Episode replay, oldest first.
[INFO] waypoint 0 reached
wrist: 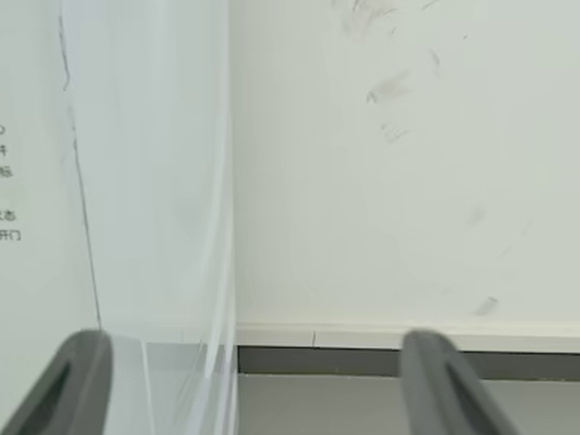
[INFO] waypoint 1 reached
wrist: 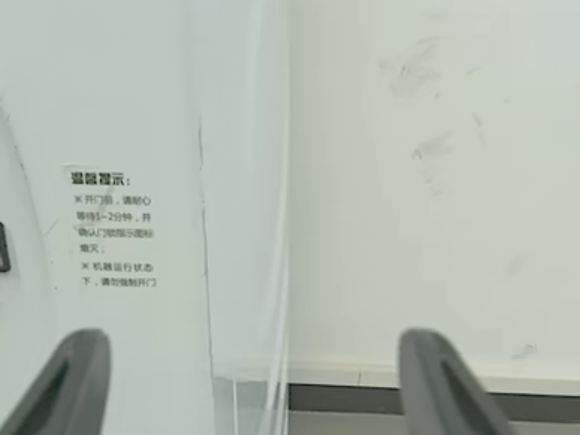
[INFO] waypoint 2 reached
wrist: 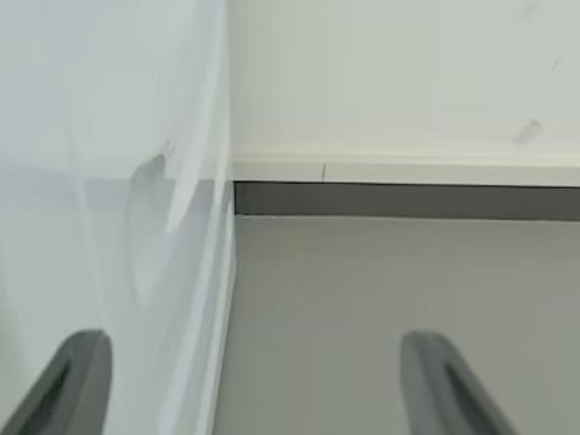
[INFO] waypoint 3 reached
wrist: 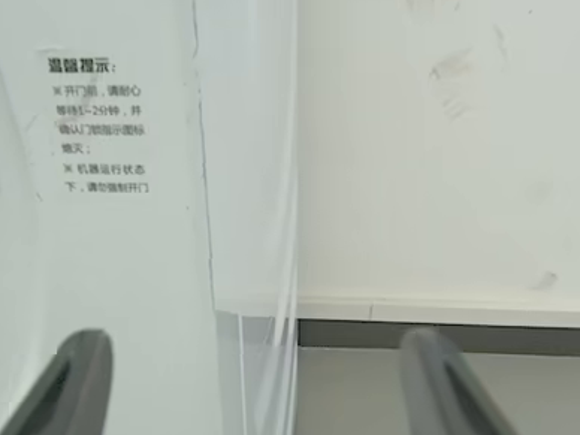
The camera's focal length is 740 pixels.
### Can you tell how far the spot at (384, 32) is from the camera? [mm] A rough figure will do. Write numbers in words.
eight hundred forty-seven millimetres

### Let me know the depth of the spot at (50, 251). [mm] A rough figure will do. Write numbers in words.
two hundred seventy-four millimetres

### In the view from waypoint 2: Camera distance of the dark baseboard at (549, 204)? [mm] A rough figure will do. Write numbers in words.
eight hundred forty millimetres

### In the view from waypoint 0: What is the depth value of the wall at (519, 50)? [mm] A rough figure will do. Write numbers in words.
eight hundred twelve millimetres

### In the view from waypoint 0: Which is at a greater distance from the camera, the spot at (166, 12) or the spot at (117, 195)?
the spot at (166, 12)

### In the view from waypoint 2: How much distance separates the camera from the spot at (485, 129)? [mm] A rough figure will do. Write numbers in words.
eight hundred three millimetres

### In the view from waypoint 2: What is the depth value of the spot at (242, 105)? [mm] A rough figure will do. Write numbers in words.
eight hundred twelve millimetres

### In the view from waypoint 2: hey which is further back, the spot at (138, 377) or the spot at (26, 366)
the spot at (138, 377)

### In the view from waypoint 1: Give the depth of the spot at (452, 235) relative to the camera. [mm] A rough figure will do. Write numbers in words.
nine hundred twenty-one millimetres

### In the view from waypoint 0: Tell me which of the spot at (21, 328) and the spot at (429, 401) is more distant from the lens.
the spot at (21, 328)

